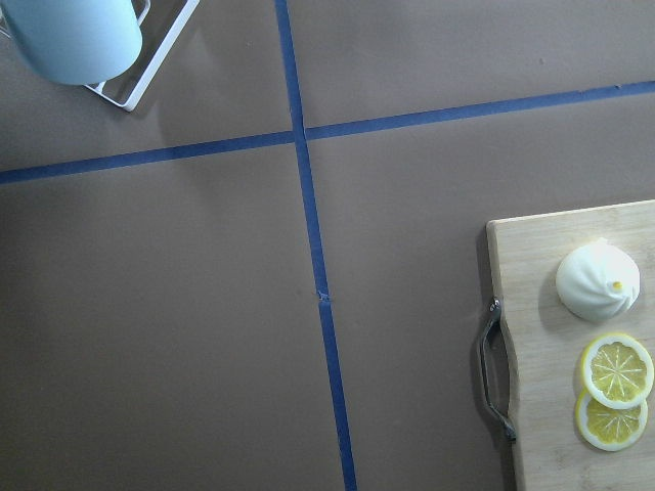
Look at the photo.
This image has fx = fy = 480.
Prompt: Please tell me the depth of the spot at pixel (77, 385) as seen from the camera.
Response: 0.380 m

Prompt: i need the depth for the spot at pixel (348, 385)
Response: 0.386 m

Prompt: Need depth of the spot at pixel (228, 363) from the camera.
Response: 0.383 m

